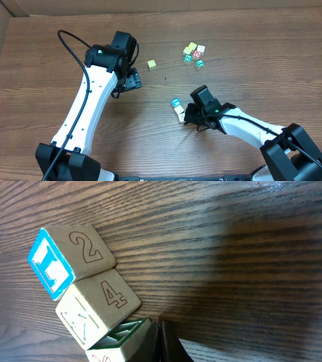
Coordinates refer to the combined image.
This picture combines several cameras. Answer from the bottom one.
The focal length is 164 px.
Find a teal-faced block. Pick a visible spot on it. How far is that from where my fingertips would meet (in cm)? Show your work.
Where the fingertips would meet: at (159, 330), depth ≈ 9.5 cm
Teal-faced block: at (71, 256), depth ≈ 8.0 cm
Ahead = object depth - fingertip depth = 8.0 - 9.5 = -1.5 cm
Right of the fingertips ≈ -4.3 cm
Down from the fingertips ≈ -4.2 cm
Straight-line distance = sqrt(ahead^2 + right^2 + down^2) = sqrt((-1.5)^2 + (-4.3)^2 + (-4.2)^2) = 6.2 cm
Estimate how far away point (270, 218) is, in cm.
6.3
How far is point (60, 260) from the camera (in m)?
0.078
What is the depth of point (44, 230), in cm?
7.8
